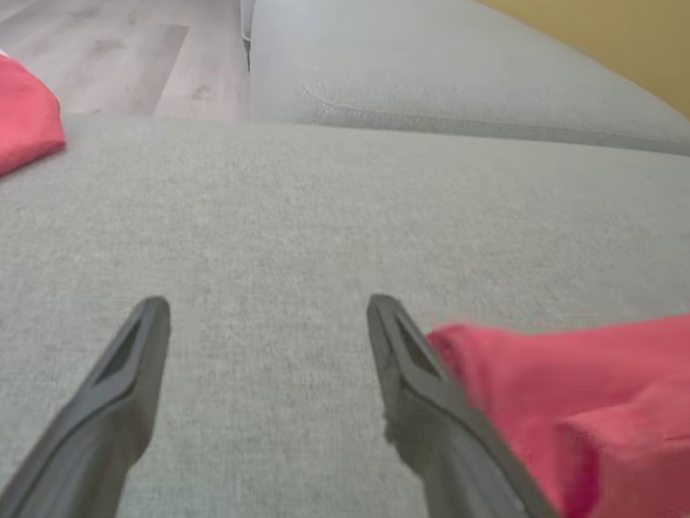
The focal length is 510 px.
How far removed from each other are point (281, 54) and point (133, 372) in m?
0.790

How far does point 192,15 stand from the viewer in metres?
2.332

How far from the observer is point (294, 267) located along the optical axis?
233 mm

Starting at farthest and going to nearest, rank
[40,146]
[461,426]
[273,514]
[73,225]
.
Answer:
[40,146] → [73,225] → [273,514] → [461,426]

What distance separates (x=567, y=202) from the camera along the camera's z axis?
337 millimetres

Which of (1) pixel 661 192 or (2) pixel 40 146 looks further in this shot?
(1) pixel 661 192

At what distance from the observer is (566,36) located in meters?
1.101

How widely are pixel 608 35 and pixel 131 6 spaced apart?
2175mm

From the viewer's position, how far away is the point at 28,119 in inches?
11.41

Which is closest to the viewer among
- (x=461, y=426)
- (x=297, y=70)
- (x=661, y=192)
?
(x=461, y=426)

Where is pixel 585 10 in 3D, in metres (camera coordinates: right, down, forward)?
(0.462, -0.480, 1.051)

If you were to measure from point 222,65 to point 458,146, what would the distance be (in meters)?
1.574

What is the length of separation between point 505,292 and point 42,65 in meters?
1.740

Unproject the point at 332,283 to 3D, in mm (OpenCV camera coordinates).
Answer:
(-6, 11, 228)

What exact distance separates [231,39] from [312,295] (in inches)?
82.91

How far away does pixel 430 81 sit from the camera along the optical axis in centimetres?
65.4

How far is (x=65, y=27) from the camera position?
1876 millimetres

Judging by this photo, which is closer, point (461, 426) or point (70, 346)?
point (461, 426)

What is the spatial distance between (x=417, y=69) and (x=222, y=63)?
4.273ft

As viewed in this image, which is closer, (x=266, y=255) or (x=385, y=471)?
(x=385, y=471)

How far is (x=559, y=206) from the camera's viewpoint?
332mm

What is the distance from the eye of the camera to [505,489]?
0.068 metres

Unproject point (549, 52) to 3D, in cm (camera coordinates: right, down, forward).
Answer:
(32.9, -33.5, 87.8)
